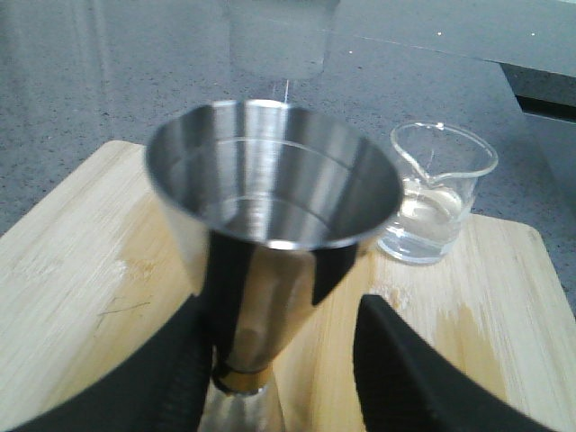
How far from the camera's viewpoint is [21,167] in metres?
0.286

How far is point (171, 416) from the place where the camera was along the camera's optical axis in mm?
75

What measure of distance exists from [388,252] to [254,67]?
313 millimetres

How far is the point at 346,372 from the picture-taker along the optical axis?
6.99 inches

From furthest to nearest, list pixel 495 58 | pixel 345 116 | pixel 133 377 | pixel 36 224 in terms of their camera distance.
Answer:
pixel 495 58 > pixel 345 116 > pixel 36 224 > pixel 133 377

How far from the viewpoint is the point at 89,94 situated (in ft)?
1.246

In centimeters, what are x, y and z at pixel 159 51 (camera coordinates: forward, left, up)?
(48.1, 13.9, 15.8)

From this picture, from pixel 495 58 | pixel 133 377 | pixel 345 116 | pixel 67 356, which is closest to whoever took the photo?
pixel 133 377

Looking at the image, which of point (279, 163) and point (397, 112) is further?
point (397, 112)

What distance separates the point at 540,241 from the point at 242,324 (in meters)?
0.237

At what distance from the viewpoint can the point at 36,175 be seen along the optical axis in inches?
11.07

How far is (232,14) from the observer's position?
2.076ft

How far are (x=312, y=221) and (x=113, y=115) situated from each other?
0.984ft

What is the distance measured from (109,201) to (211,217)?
0.539ft

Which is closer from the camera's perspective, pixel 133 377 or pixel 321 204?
pixel 133 377

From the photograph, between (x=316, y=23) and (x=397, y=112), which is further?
(x=316, y=23)

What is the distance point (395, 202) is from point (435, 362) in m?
0.031

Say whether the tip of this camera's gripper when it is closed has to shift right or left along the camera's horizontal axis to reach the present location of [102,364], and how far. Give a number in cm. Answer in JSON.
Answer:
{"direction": "left", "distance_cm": 6.9}

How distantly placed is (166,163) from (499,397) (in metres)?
0.166

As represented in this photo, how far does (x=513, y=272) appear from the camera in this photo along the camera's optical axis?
9.38 inches

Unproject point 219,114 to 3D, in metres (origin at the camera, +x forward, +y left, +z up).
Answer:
(0.094, 0.015, 0.018)

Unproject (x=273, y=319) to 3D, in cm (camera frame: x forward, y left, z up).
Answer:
(8.0, 0.3, -2.2)

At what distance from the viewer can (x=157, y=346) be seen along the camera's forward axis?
0.085 metres

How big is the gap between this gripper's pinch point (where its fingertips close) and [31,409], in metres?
0.101

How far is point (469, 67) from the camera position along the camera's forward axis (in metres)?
0.571

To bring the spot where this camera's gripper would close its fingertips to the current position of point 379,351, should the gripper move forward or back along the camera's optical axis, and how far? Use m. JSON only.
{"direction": "back", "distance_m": 0.021}

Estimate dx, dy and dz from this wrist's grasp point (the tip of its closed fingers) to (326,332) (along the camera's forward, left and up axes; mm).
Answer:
(76, -17, -25)
